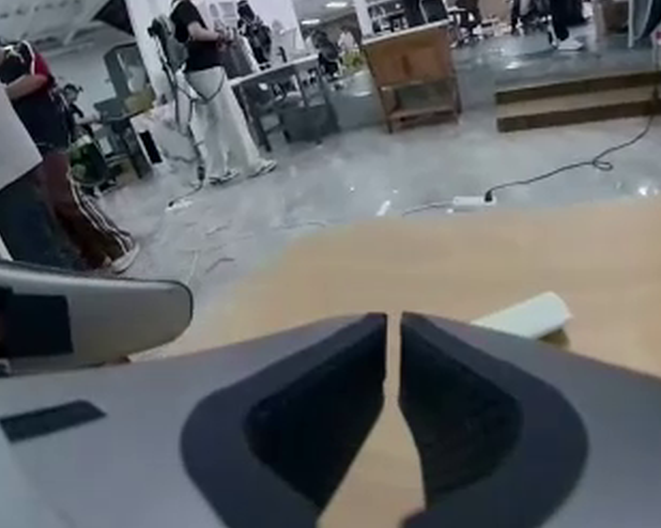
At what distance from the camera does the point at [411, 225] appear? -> Relative to the camera, the point at [411, 225] sits at a depth of 0.46 meters.
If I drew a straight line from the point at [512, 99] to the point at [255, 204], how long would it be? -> Going straight from the point at [512, 99] to the point at [255, 204] covers 1.84 meters.
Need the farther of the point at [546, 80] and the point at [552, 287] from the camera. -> Of the point at [546, 80] and the point at [552, 287], the one sitting further away is the point at [546, 80].
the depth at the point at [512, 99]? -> In camera coordinates, the point at [512, 99] has a depth of 1.73 meters.
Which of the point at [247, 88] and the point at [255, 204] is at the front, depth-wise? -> Of the point at [255, 204] and the point at [247, 88], the one nearer the lens is the point at [255, 204].
